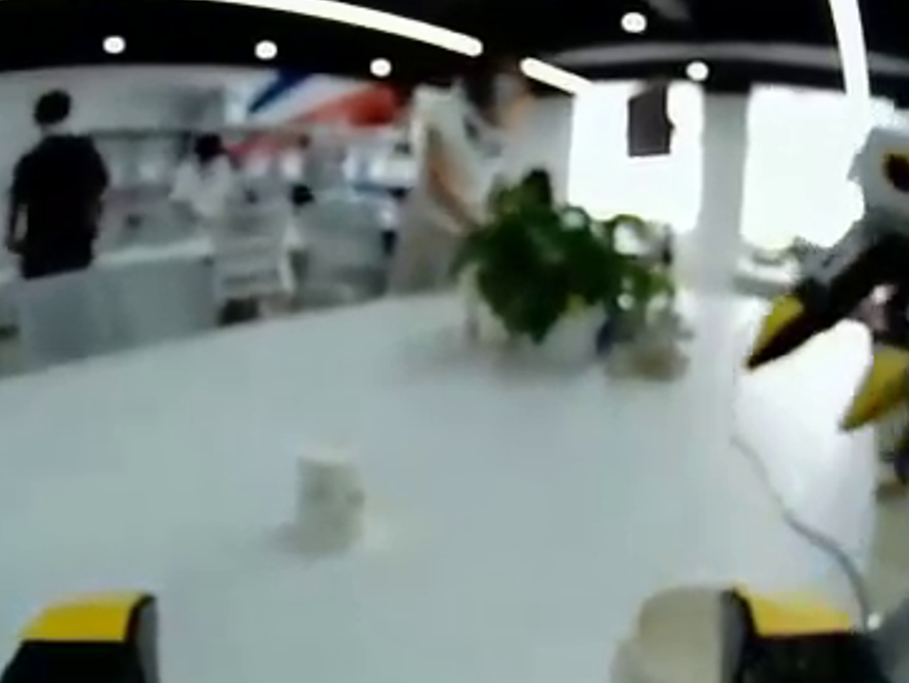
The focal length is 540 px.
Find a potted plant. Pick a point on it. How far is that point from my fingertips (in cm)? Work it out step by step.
Where the fingertips would meet: at (411, 576), depth ≈ 12.4 cm
Potted plant: at (552, 268), depth ≈ 82.4 cm
Ahead = object depth − fingertip depth = 82.4 − 12.4 = 70.0 cm
Right of the fingertips ≈ 21.0 cm
Down from the fingertips ≈ -21.1 cm
Distance = √(ahead² + right² + down²) = √(70.0² + 21.0² + (-21.1)²) = 76.1 cm
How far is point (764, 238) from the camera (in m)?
4.343
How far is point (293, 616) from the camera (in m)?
0.357
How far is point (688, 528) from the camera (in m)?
0.459
